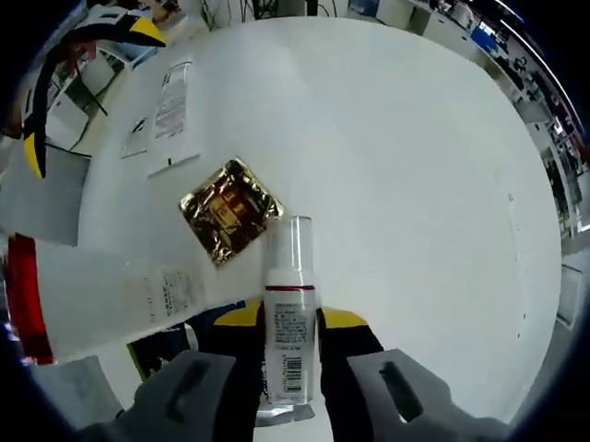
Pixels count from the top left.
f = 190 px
> Is point column 409, row 78 further back in the scene than point column 213, row 312? Return a boolean.
True
> What distance is the small white bottle at column 291, row 276 from the camera at?
Its depth is about 105 millimeters.
> What's the extra depth of point column 381, row 104 beyond point column 278, row 341?
Point column 381, row 104 is 77 millimeters farther back.
> Please compare point column 268, row 65 and point column 216, row 305 and say which is nearer to the camera.
Point column 216, row 305 is the nearer one.
> How far into the scene is point column 190, row 339, counting from the camera?
Looks like 114 millimeters.
